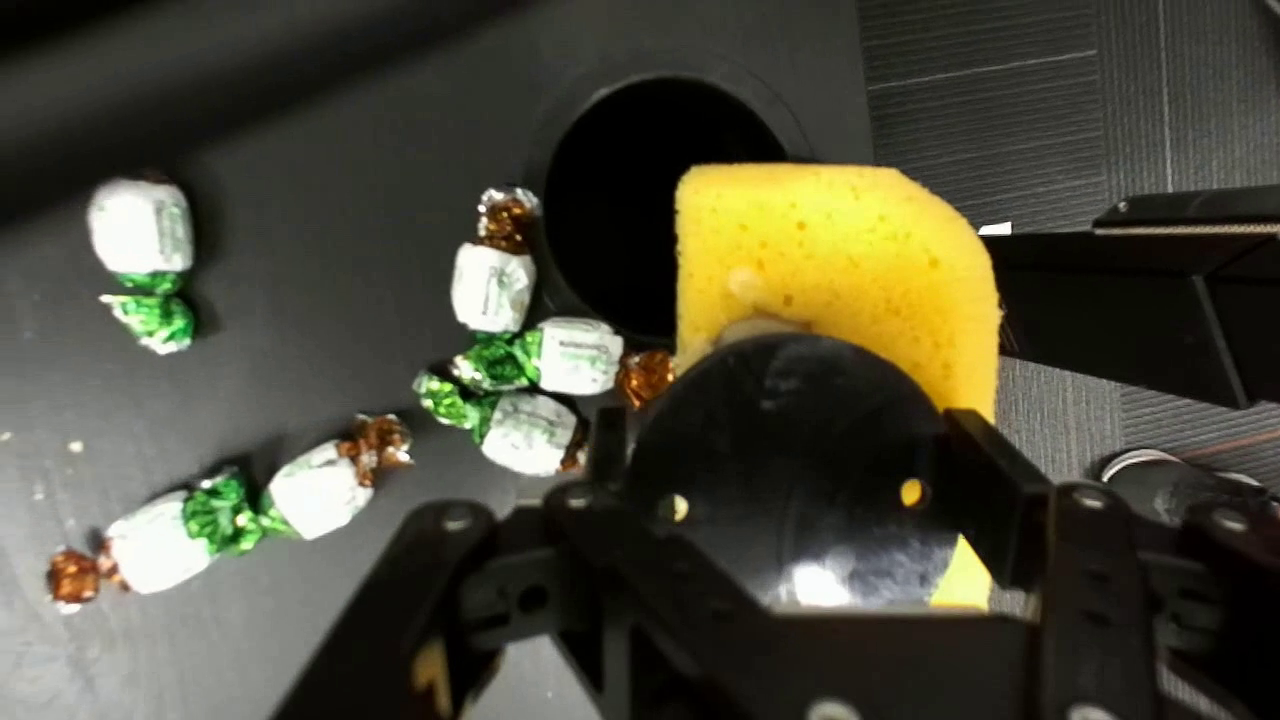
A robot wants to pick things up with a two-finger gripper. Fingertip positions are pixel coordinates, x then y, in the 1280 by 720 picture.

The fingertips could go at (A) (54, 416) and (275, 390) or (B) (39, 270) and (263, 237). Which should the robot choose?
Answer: B

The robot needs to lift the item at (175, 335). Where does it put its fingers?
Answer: [[60, 264], [245, 262]]

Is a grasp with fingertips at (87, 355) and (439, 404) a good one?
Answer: No

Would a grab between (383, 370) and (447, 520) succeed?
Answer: No

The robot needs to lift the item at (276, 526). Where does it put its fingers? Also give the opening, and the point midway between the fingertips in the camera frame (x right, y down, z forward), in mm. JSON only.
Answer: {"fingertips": [[206, 429], [276, 581]], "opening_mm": 47, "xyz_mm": [-110, 40, 199]}

